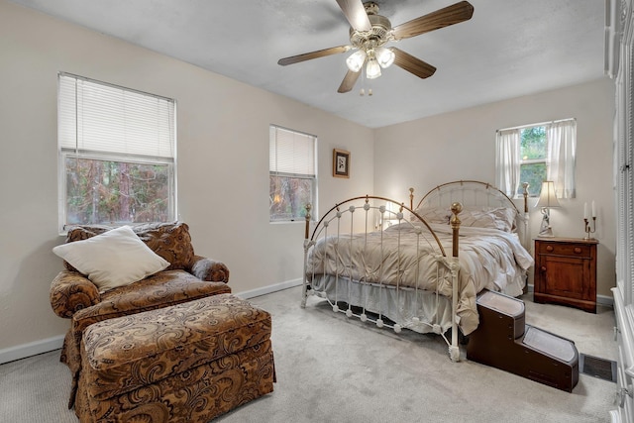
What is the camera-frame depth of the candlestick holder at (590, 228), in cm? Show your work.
Opposite edges: (591, 217), (593, 238)
Real span across the view ≈ 24.1 cm
Apparent span = √((593 − 591)² + (238 − 217)²) = 21 px
Focal length ≈ 300 px
Depth = focal length × real span / apparent span = 300 × 24.1 / 21 = 344.3 cm
